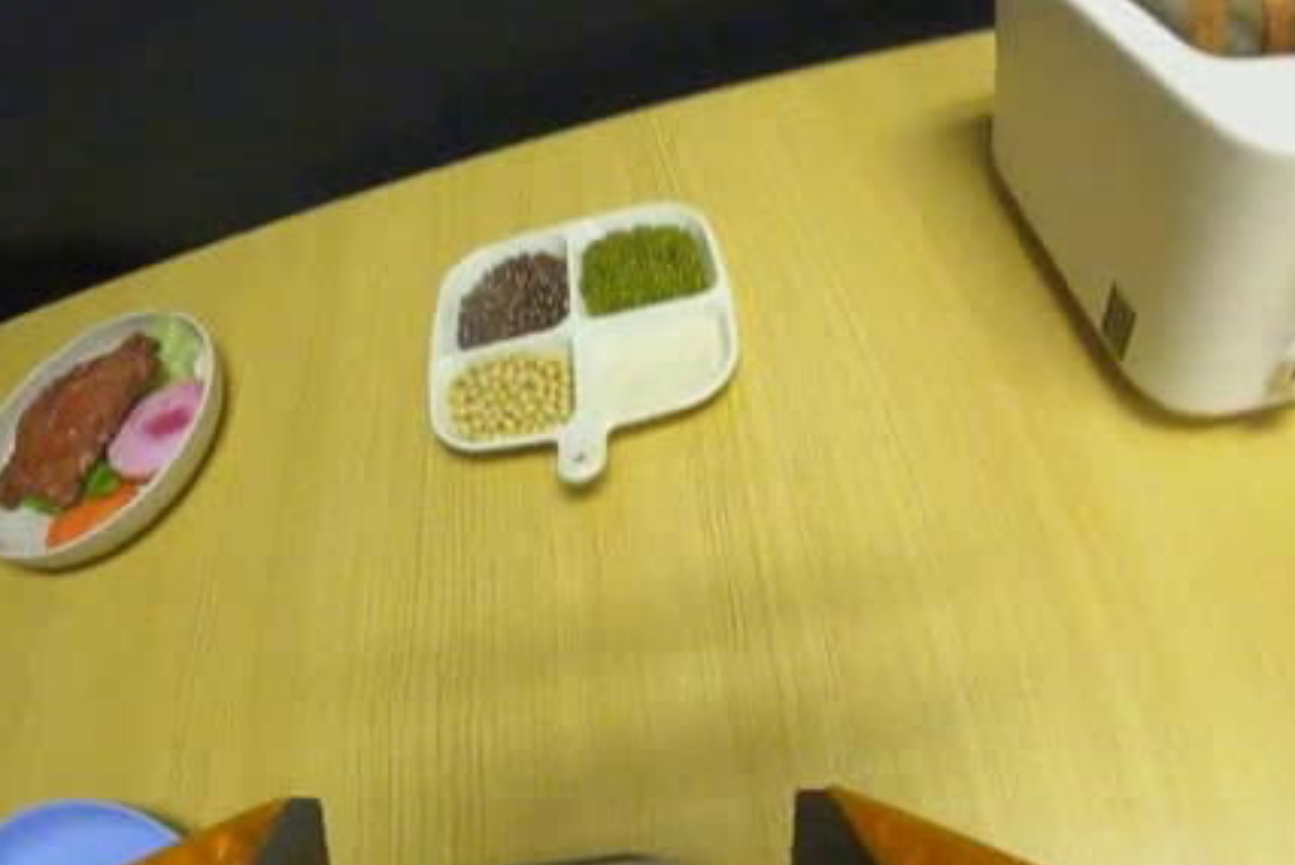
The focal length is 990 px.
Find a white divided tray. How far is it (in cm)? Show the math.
Pixel: (647, 359)
Endpoints: (424, 386), (735, 316)
Size in the image = √((735 - 424)² + (386 - 316)²) = 319 px
True size ≈ 16.4 cm
Depth = focal length · true size / size in the image = 990 · 16.4 / 319 = 50.9 cm
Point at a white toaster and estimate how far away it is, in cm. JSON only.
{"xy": [1214, 177], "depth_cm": 25.0}
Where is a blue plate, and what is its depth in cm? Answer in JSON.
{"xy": [56, 845], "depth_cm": 37.7}
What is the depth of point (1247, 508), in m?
0.326
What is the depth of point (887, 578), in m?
0.368
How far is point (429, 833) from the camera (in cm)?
35.5
